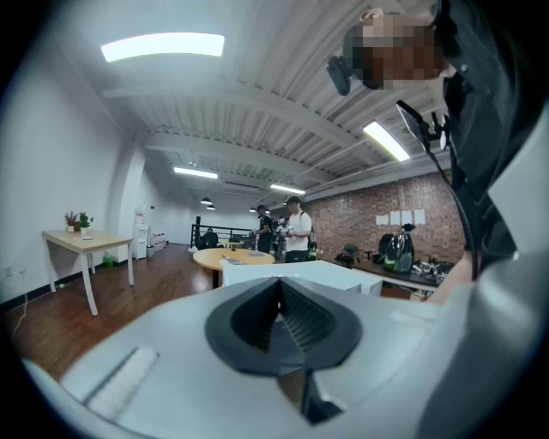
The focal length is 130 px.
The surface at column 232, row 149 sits 247 cm from the camera.
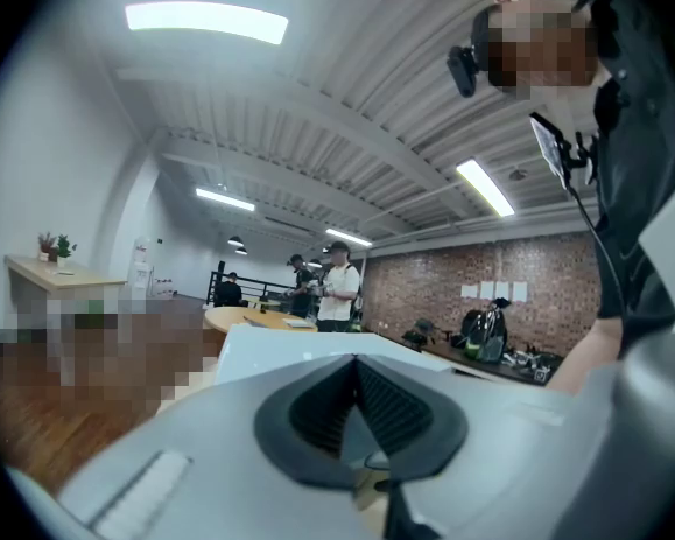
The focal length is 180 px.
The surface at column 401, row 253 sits 398 cm from the camera.
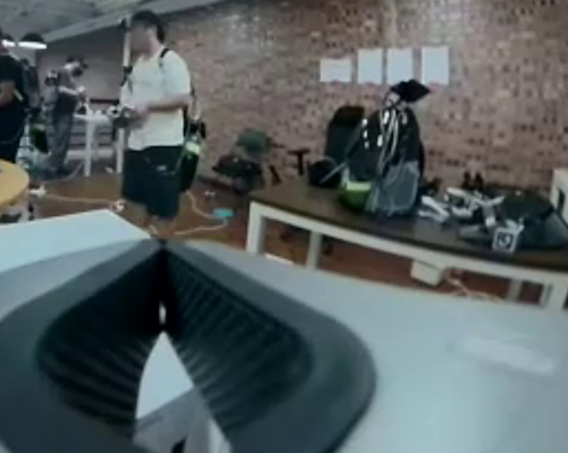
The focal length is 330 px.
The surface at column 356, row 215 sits 124 cm from the camera.
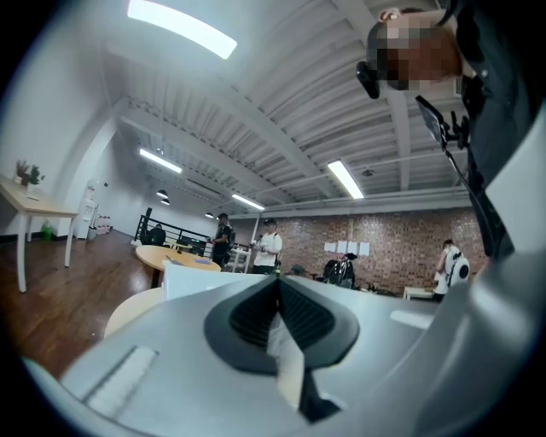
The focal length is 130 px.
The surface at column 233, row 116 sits 166 cm from the camera.
